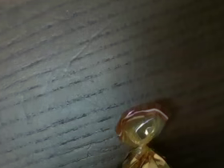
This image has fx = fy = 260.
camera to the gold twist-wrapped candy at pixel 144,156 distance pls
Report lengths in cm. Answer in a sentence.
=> The distance between the camera and the gold twist-wrapped candy at pixel 144,156 comes out to 8.8 centimetres.
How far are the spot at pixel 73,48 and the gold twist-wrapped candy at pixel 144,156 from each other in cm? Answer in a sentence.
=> The spot at pixel 73,48 and the gold twist-wrapped candy at pixel 144,156 sit about 4.6 centimetres from each other.
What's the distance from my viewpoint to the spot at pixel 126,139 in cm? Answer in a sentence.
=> Looking through the camera, the spot at pixel 126,139 is about 9.3 centimetres away.
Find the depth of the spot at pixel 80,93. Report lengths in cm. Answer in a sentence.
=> Relative to the camera, the spot at pixel 80,93 sits at a depth of 9.9 centimetres.
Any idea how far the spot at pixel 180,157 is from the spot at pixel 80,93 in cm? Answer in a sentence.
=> The distance of the spot at pixel 180,157 from the spot at pixel 80,93 is about 4.4 centimetres.
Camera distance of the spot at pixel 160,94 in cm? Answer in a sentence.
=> The spot at pixel 160,94 has a depth from the camera of 9.4 centimetres.
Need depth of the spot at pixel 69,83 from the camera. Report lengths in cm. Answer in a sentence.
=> From the viewpoint of this photo, the spot at pixel 69,83 is 9.9 centimetres away.
